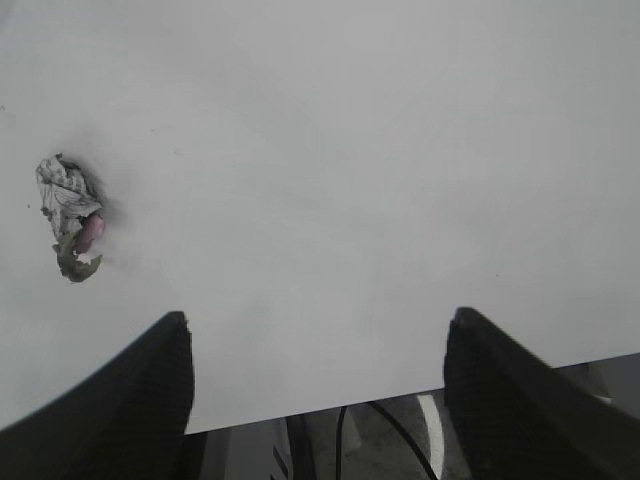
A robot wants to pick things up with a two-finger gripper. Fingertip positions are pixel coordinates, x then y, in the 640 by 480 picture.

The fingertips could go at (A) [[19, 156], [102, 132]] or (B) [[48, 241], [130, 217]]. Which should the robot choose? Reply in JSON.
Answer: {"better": "B", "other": "slips"}

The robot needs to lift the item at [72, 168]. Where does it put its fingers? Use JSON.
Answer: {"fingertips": [[45, 217], [128, 204]]}

